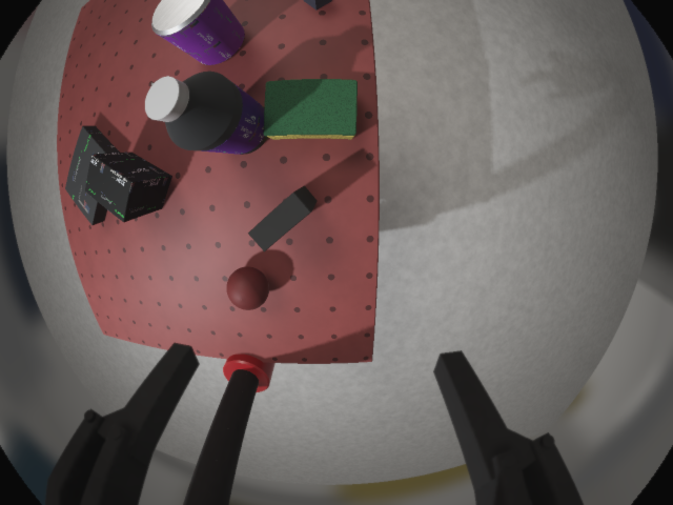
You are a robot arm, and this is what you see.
How do the sponge at (310, 108) and the point at (226, 118) compare, which is closer to the camera?
The point at (226, 118).

So how far away from us is the point at (565, 307) in this picture, in mm?
Approx. 1464mm.

What depth would a depth sensor at the camera report for the can at (202, 32), in mm?
Approx. 142mm.

Camera-to-bottle at (207, 114) range, in mm?
Approx. 135mm.

Could you estimate how far the ball at (247, 288) is from the camera, in mm?
Approx. 270mm.

